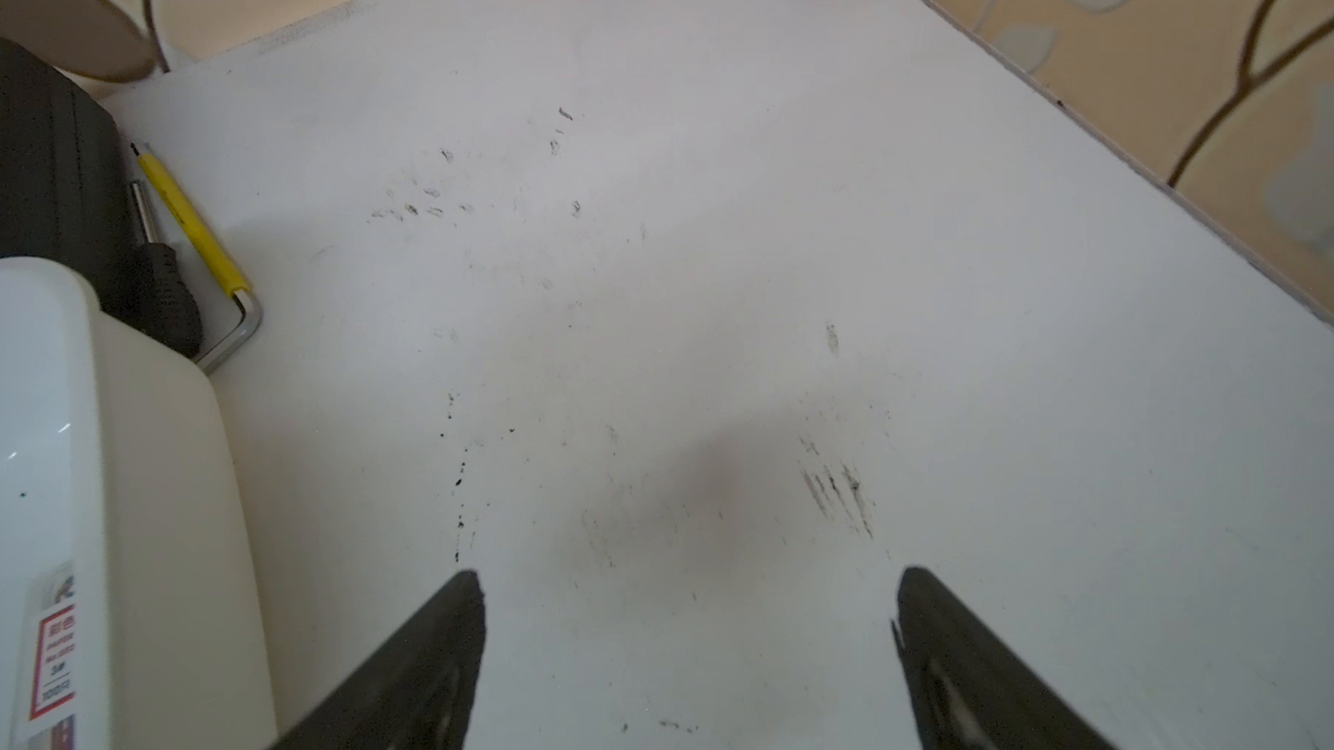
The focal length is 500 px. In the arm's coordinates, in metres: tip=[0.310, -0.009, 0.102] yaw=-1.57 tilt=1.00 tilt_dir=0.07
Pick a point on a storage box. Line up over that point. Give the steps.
Storage box: pixel (119, 462)
Spot straight below the gripper: (716, 617)
Error right in the image ~ -0.176 m
Error up in the image ~ 0.035 m
Image right, in the arm's axes = (cos(yaw), sin(yaw)) = (cos(-1.57), sin(-1.57)) = (0.001, -1.000)
Image up, in the arm's axes = (-sin(yaw), cos(yaw)) = (1.000, 0.001)
Move = error right * image right + error up * image up = -0.176 * (0.001, -1.000) + 0.035 * (1.000, 0.001) = (0.035, 0.176) m
Target = tip + move = (0.310, -0.009) + (0.035, 0.176) = (0.345, 0.167) m
Length of the move = sqrt(0.035**2 + 0.176**2) = 0.179 m
Lined up before the move (within 0.02 m)? 0.179 >= 0.02, so no
